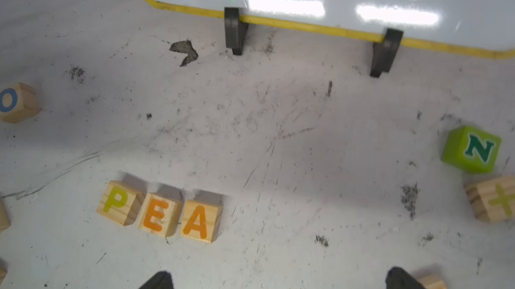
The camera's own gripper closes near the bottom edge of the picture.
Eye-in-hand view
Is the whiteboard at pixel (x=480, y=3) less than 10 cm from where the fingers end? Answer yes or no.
no
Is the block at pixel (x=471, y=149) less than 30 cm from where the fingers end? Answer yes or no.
yes
